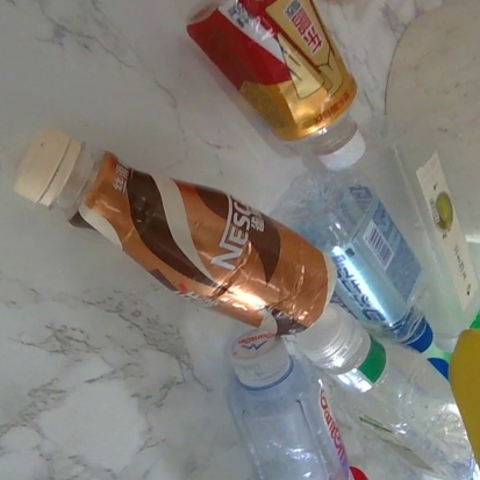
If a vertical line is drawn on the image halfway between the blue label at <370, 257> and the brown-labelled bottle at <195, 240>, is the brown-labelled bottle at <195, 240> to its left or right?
left
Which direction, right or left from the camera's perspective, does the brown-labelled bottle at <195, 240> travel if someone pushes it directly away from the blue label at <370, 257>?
left
